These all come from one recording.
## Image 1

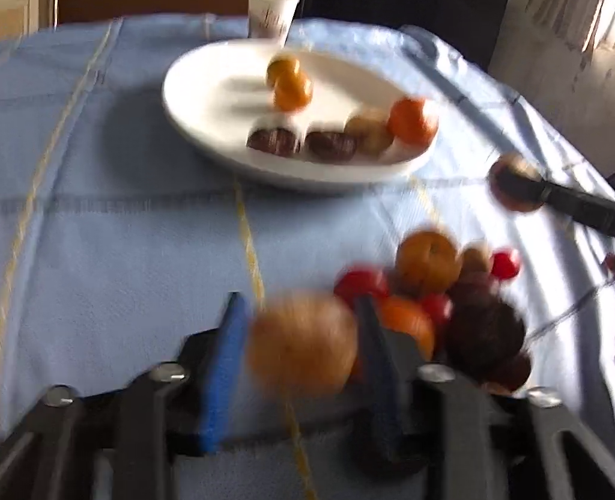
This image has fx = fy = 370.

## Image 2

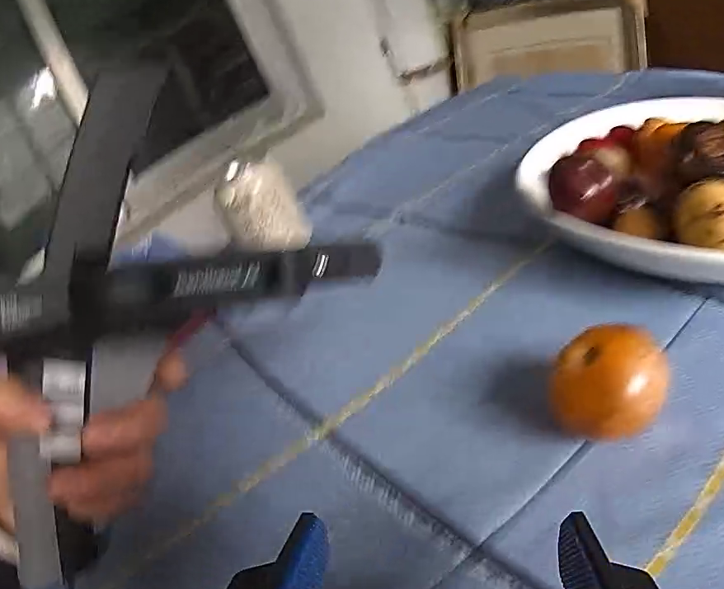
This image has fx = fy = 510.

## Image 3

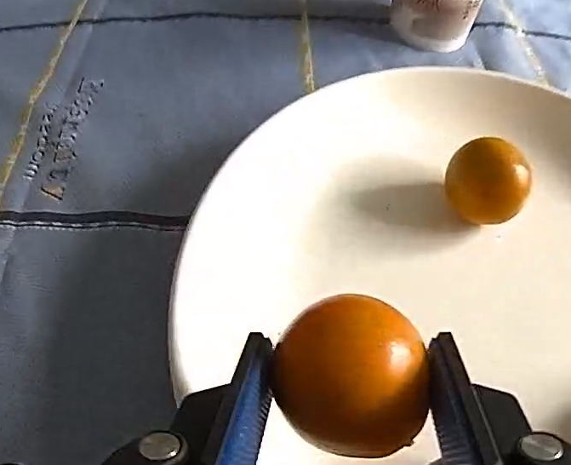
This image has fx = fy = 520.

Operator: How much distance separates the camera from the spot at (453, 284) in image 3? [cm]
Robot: 20.7
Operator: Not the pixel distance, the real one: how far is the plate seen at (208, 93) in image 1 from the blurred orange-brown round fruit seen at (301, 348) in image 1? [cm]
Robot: 29.1
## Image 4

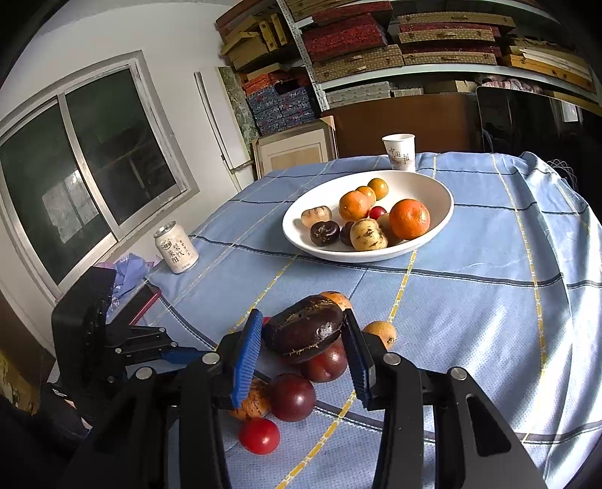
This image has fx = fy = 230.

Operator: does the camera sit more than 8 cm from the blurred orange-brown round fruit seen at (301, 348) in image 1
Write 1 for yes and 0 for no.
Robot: 1
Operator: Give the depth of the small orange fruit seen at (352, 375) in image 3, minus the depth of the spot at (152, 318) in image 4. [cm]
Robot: -22.2
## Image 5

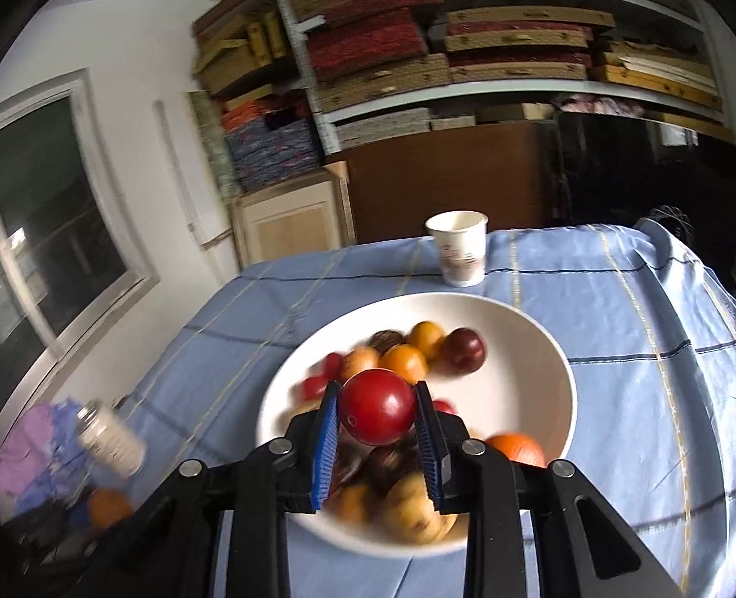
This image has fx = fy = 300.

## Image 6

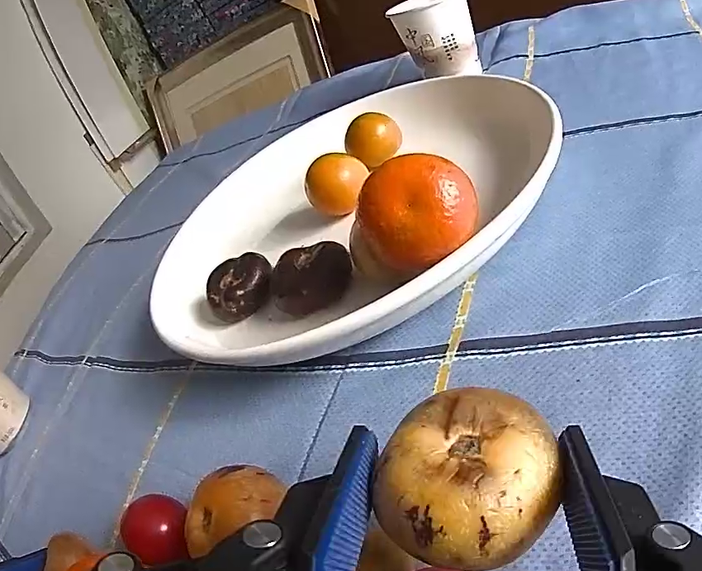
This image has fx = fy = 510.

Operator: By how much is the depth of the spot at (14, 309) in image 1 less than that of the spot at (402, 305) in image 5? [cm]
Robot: 16.4
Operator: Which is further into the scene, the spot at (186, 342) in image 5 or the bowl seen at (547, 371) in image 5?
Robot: spot at (186, 342) in image 5
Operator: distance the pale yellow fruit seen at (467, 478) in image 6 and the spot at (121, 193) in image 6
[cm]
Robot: 165.0
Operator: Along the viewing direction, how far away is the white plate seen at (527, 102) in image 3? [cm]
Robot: 24.0
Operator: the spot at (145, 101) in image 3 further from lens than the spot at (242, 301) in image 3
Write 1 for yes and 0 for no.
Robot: 1
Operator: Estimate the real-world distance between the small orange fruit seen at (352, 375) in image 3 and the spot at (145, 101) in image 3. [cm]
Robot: 21.3
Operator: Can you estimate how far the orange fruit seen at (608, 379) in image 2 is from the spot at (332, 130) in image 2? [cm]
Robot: 146.6
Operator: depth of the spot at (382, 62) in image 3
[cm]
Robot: 30.1
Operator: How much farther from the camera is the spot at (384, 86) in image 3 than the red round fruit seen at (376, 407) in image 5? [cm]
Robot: 13.1
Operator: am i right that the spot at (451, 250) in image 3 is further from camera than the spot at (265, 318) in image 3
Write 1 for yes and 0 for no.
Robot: 1
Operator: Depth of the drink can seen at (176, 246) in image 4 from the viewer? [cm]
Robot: 38.2
